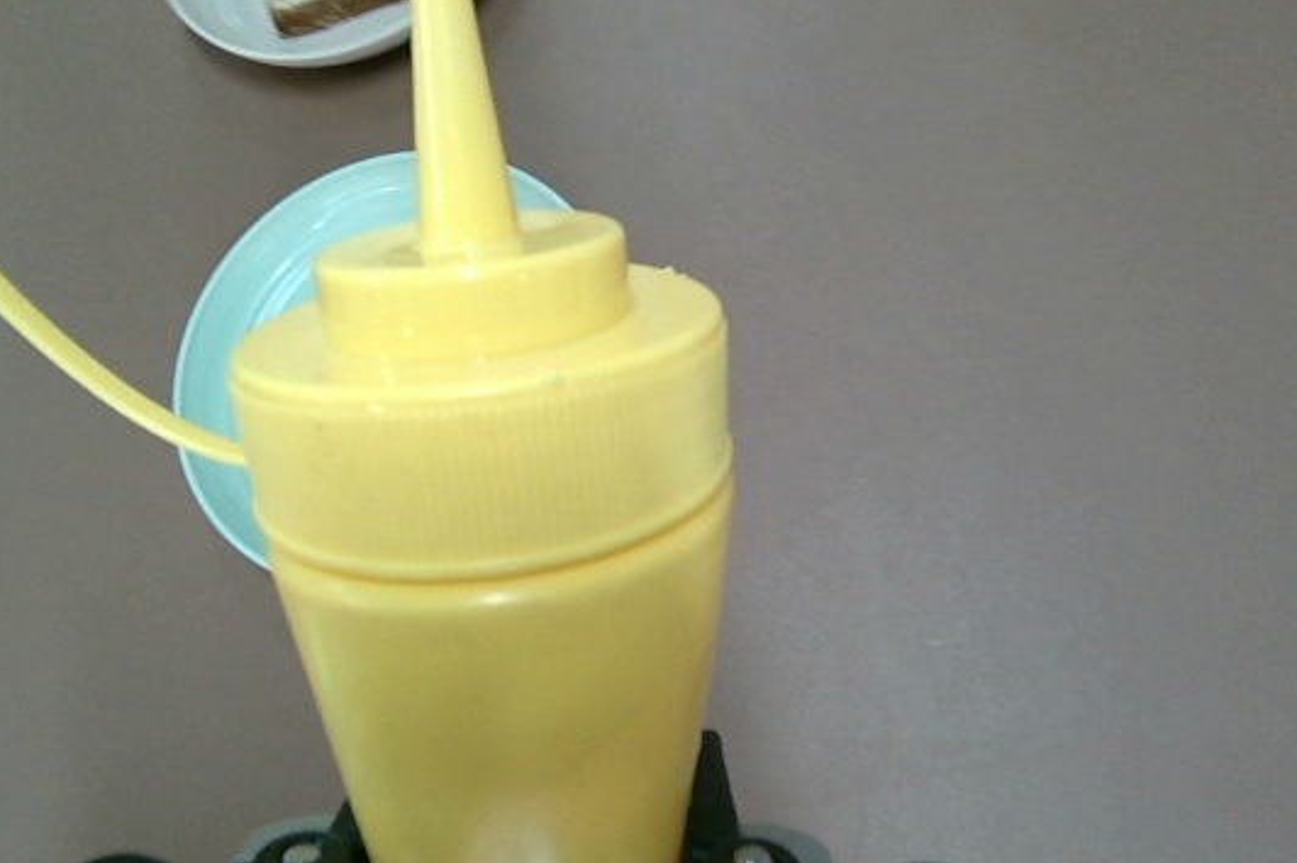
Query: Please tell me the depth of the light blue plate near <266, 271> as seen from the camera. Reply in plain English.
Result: About 436 millimetres from the camera.
